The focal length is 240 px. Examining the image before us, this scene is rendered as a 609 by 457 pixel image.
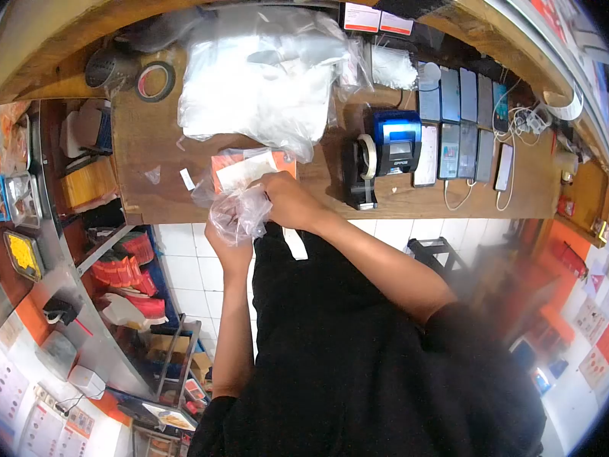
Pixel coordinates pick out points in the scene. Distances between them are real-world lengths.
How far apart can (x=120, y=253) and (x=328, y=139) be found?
4.367ft

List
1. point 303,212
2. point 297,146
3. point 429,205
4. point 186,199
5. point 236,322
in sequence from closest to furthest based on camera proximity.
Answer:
point 303,212, point 236,322, point 297,146, point 186,199, point 429,205

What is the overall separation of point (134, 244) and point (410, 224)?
184.6 cm

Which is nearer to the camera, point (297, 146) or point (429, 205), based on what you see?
point (297, 146)

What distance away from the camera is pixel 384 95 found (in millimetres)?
476

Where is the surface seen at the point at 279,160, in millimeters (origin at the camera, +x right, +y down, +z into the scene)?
(-48, -132, 443)

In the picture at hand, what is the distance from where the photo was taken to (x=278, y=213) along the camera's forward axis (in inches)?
13.73

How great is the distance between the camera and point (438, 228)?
5.415ft

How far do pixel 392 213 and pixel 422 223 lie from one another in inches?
46.77

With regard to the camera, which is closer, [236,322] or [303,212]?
[303,212]

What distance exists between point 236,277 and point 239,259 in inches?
1.26

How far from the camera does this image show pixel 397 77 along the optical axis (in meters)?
0.388

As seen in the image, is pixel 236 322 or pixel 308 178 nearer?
pixel 236 322

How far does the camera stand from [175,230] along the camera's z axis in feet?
5.536

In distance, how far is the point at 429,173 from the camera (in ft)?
1.844

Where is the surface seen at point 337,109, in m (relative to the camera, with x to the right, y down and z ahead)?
(0.079, -0.271, 0.484)

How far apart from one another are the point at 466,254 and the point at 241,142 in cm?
221.5

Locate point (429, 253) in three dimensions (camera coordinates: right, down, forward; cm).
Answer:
(95.0, 19.1, 159.7)

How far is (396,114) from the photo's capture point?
434 mm

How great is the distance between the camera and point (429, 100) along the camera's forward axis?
47.8 centimetres

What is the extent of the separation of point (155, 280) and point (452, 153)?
174.9cm

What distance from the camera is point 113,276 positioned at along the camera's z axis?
95.9 centimetres

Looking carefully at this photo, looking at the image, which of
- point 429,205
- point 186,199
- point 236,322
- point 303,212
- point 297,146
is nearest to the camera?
point 303,212
